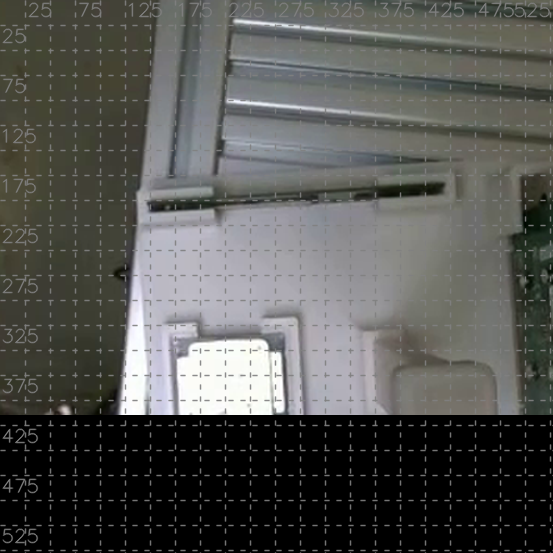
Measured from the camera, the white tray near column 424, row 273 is 13.8 in away.
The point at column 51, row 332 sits 47.3 in from the camera.
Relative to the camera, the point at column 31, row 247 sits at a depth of 48.3 in.
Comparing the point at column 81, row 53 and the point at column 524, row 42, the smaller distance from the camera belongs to the point at column 524, row 42.
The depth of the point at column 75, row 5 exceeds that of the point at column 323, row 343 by 36.8 in.
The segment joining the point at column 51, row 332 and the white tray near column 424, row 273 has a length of 38.4 in.
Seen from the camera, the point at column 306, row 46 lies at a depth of 14.8 in.
